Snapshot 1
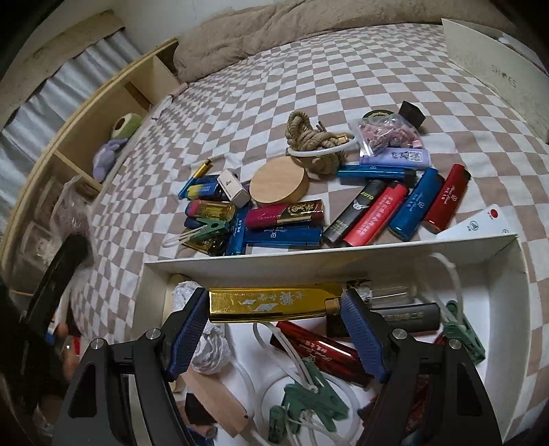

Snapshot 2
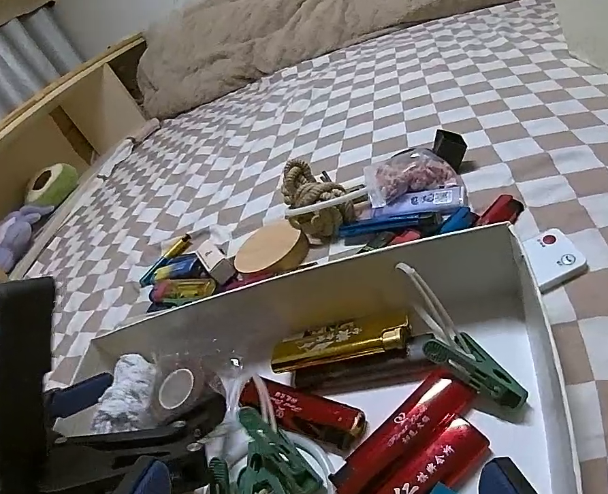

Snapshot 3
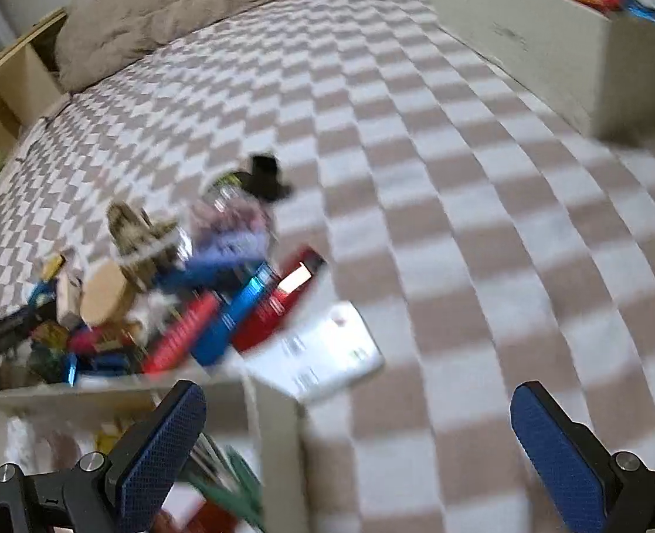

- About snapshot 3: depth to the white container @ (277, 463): 132 mm
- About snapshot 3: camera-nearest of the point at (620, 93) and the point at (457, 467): the point at (457, 467)
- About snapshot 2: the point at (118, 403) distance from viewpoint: 234 mm
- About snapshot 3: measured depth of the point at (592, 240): 182 mm
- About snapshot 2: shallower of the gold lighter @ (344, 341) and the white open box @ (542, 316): the white open box
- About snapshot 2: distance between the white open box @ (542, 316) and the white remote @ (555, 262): 92 mm
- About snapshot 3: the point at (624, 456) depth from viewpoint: 54 mm
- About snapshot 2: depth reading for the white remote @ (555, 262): 215 mm
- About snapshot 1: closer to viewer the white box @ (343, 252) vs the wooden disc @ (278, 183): the white box
